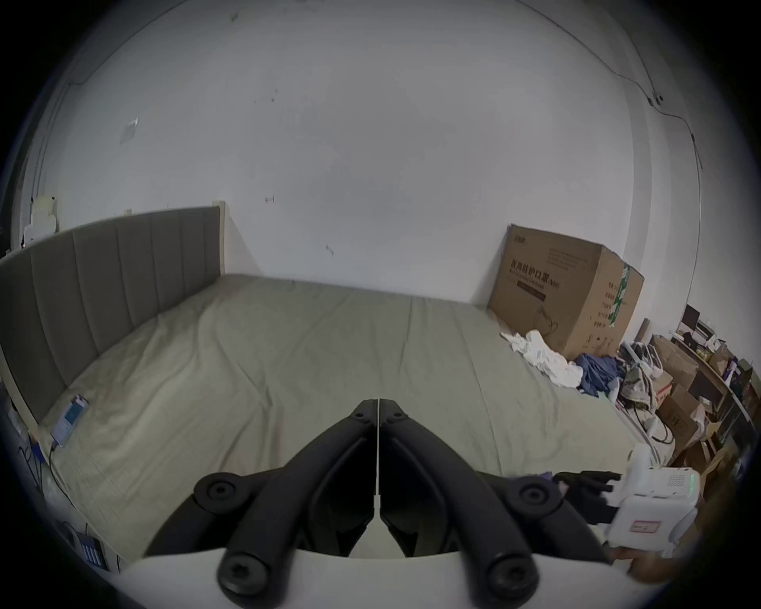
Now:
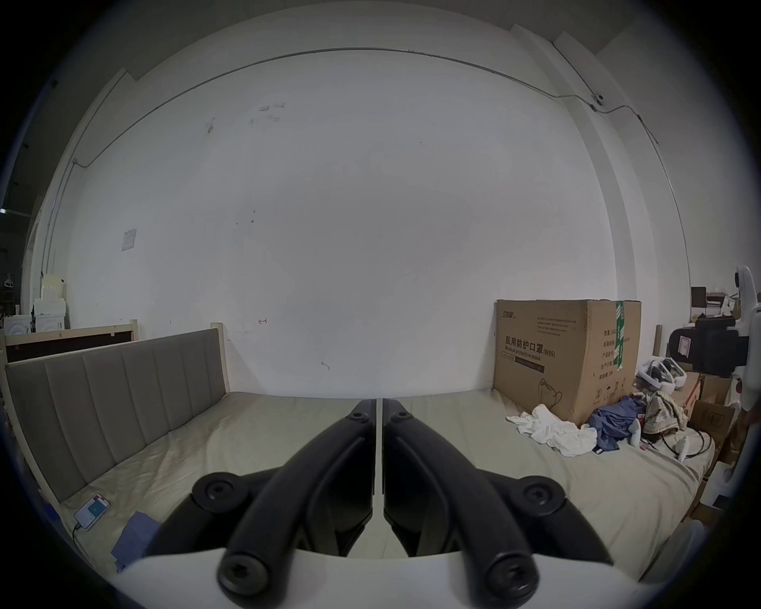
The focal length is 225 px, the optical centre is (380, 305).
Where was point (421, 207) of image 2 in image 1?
[457, 114]
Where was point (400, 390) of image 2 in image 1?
[400, 287]
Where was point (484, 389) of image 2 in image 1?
[481, 305]
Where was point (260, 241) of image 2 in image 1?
[279, 118]
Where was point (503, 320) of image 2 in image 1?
[513, 244]
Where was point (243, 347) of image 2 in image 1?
[244, 227]
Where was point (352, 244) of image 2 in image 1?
[378, 132]
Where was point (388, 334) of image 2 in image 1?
[399, 227]
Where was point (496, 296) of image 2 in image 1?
[510, 221]
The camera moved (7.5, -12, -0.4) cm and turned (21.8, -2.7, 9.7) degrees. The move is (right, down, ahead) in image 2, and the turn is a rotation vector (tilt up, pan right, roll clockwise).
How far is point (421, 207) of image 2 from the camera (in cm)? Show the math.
Match in image 1: (457, 114)
Lens distortion: too large to triangulate
Depth by eye: about 112.2 cm
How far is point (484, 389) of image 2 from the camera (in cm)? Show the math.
Match in image 1: (481, 305)
Lens distortion: too large to triangulate
Depth by eye: about 113.4 cm
